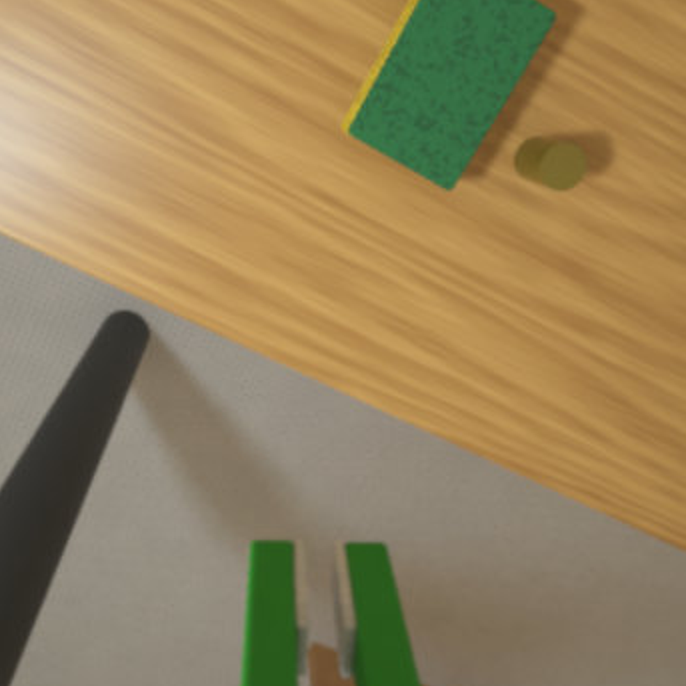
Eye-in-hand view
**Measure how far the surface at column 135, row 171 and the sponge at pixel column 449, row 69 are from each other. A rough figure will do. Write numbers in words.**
eighteen centimetres

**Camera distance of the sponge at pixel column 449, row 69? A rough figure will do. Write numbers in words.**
thirty-eight centimetres

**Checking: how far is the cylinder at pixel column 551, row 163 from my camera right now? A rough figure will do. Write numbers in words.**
forty centimetres

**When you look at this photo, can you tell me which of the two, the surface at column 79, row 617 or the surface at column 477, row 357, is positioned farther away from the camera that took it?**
the surface at column 79, row 617

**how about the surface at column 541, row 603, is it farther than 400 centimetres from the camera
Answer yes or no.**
no

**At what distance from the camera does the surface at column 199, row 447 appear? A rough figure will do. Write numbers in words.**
one hundred forty-four centimetres

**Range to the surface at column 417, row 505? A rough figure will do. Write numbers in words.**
one hundred fifty-four centimetres

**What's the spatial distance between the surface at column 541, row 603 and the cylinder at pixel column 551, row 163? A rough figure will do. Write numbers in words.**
one hundred forty-six centimetres

